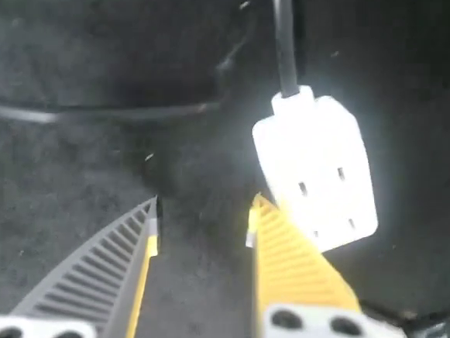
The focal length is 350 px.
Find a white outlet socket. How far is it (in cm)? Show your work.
Position in the image: (310, 149)
Endpoints: (268, 183), (366, 151)
Size in pixels = √((366 - 268)² + (183 - 151)²) = 103 px
True size ≈ 3.2 cm
Distance from the camera = focal length · true size / size in pixels = 350 · 3.2 / 103 = 10.9 cm
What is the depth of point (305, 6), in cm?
9.8
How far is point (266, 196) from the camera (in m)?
0.13
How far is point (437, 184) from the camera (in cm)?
13.0
